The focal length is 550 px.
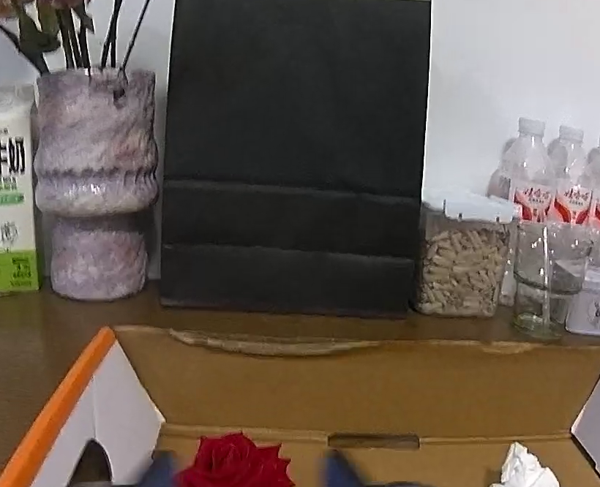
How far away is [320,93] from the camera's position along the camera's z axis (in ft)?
1.69

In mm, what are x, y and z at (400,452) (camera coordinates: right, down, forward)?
(64, 126, 316)

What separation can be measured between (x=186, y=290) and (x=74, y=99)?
0.22m

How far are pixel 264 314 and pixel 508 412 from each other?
0.917 feet

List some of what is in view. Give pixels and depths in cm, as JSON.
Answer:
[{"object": "cardboard box", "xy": [364, 379], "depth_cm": 31.7}, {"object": "red rose", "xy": [233, 478], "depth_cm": 23.7}]

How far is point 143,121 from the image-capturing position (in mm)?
530

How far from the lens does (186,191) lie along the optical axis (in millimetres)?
527

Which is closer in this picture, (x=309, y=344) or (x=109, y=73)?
(x=309, y=344)

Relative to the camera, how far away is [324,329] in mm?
516

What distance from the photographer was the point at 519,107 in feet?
2.07

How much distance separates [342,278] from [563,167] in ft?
1.07

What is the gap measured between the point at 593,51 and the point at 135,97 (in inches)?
22.26

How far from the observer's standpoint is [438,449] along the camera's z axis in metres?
0.32

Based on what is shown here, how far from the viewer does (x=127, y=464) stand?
248mm

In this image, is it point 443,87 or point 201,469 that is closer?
point 201,469

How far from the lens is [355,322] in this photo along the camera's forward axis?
53.8 centimetres

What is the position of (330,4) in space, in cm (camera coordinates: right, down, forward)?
(3.3, -23.5, 50.0)

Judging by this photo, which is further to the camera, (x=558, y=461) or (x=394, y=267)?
(x=394, y=267)
